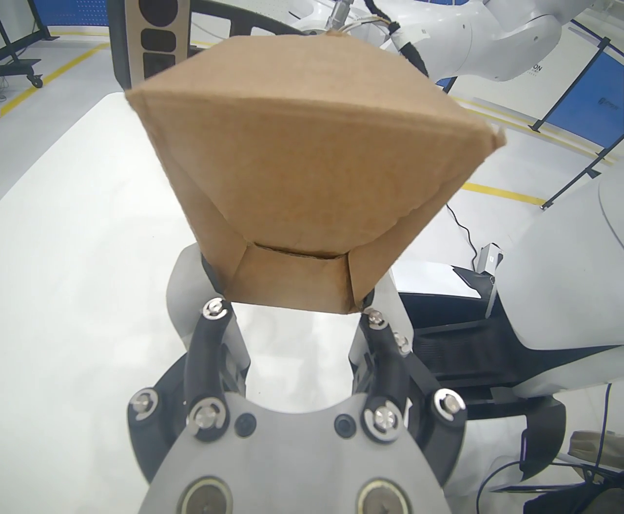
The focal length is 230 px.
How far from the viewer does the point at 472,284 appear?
2.326 ft

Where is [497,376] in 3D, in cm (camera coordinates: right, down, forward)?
(49.4, 28.7, 54.8)

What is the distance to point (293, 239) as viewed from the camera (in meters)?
0.082

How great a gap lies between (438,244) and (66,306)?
1533 millimetres

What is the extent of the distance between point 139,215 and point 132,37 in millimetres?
281

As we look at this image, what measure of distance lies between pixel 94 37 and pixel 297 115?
380.7cm

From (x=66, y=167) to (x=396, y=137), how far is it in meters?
0.521

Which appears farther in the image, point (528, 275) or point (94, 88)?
point (94, 88)

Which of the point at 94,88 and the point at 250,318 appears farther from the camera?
the point at 94,88

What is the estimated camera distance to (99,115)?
0.443m

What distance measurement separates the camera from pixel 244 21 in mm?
137

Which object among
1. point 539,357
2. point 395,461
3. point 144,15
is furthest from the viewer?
point 539,357

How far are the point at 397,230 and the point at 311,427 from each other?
61 mm

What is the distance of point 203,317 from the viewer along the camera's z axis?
0.086 m

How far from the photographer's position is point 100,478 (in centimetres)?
17.3

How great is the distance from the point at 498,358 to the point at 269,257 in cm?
73.0

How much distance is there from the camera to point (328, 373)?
266mm

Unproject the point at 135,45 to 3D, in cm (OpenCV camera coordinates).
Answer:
(-7.9, -10.5, 10.3)

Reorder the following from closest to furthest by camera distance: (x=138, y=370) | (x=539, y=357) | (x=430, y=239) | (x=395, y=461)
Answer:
1. (x=395, y=461)
2. (x=138, y=370)
3. (x=539, y=357)
4. (x=430, y=239)

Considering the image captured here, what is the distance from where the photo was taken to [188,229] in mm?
337

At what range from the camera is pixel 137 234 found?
1.036 feet

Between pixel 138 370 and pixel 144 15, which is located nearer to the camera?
pixel 144 15

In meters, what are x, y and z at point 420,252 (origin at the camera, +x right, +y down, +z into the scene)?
(0.676, -0.048, 1.273)
